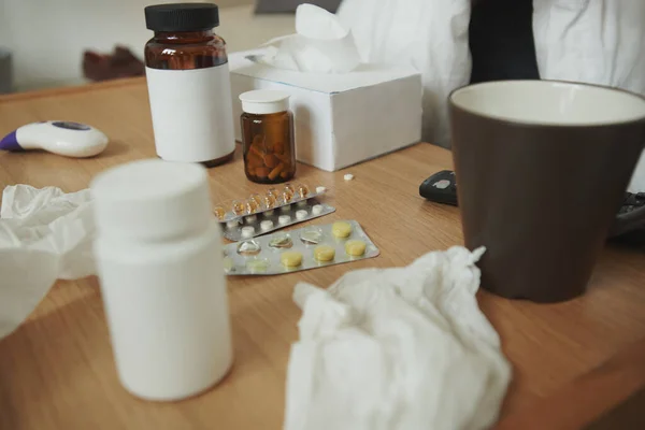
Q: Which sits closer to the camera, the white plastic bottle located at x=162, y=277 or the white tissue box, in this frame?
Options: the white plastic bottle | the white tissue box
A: the white plastic bottle
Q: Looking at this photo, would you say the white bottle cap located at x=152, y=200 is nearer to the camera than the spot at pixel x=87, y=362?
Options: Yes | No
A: Yes
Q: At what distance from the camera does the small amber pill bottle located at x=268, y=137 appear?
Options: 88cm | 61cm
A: 61cm
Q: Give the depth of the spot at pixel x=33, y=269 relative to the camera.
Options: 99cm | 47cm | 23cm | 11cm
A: 47cm
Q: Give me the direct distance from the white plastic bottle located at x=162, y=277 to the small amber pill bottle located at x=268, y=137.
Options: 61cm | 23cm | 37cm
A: 23cm
